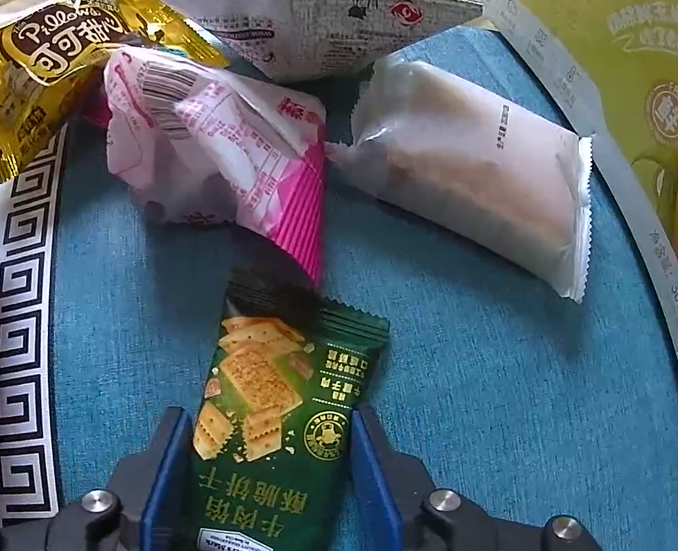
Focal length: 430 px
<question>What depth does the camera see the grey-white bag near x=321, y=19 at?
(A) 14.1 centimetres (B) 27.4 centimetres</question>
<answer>(A)</answer>
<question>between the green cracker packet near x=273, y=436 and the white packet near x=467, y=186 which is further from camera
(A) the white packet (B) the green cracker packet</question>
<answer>(A)</answer>
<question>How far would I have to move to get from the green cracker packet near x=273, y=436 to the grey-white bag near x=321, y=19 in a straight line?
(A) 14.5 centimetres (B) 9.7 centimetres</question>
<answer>(A)</answer>
